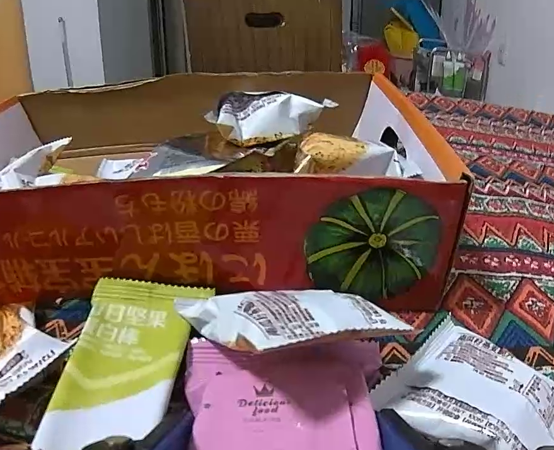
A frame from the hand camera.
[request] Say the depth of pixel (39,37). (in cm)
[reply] 250.4
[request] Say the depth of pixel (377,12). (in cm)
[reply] 271.6
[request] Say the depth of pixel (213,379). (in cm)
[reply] 14.6
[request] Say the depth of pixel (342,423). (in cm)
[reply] 12.5
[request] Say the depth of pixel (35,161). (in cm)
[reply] 28.2
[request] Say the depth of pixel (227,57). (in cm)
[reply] 109.8
